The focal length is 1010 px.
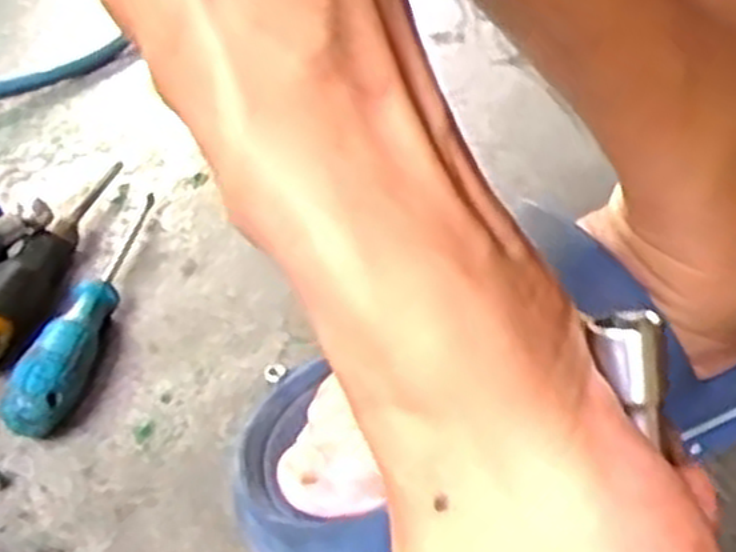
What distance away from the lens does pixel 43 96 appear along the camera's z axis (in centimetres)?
74.9

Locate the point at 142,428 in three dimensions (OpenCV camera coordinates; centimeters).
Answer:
(-9.6, 6.5, 42.6)

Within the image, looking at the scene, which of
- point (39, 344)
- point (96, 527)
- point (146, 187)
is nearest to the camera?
point (96, 527)

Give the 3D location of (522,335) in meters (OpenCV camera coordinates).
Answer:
(0.027, 0.011, 0.178)

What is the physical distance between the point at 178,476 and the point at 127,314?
0.400 ft

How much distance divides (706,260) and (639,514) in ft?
0.593

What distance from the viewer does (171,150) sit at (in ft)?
2.105

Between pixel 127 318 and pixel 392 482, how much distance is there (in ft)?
1.084

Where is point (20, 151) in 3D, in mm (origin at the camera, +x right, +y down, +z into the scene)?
(-229, -82, 662)

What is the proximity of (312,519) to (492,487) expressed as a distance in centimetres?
17.9

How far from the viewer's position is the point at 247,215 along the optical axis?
0.605ft

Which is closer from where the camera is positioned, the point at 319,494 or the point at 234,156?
the point at 234,156

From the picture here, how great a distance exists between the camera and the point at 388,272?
0.173 metres

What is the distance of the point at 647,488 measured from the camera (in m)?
0.177

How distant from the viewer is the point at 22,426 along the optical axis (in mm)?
412

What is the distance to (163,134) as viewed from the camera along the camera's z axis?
0.661m

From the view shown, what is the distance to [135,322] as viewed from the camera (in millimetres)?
493

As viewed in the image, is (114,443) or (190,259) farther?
(190,259)

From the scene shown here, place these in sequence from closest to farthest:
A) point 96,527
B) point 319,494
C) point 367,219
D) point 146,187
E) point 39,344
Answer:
1. point 367,219
2. point 319,494
3. point 96,527
4. point 39,344
5. point 146,187

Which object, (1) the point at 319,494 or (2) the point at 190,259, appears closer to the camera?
(1) the point at 319,494

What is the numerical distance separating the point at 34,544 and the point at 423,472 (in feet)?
0.810

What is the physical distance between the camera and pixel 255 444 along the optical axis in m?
0.375

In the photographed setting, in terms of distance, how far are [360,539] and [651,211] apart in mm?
144
